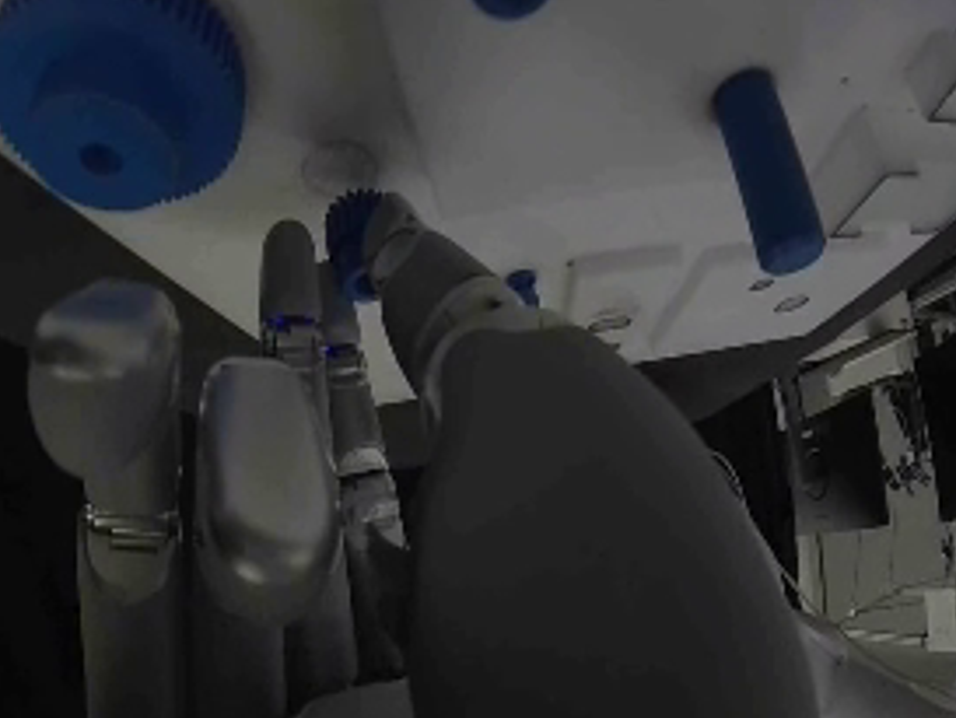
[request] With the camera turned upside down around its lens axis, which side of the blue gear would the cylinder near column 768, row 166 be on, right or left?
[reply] left
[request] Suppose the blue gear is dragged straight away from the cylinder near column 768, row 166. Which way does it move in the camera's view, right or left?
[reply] left
